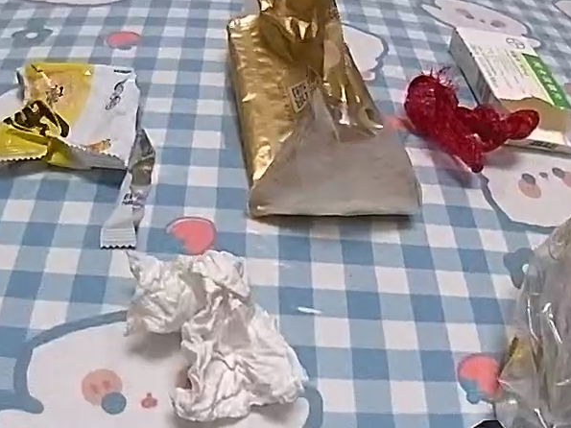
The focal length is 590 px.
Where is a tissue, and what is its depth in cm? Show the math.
Pixel: (242, 366)
Edge pixels: (165, 261), (250, 409)
Apparent size = sqrt((250 - 165)**2 + (409 - 261)**2) = 171 px
True size ~ 6.4 cm
Depth = focal length * true size / apparent size = 590 * 6.4 / 171 = 22.1 cm
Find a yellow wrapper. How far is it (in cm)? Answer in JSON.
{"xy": [322, 154], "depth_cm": 24.0}
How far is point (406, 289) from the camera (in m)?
0.258
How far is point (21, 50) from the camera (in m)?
0.368
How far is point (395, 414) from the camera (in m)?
0.220
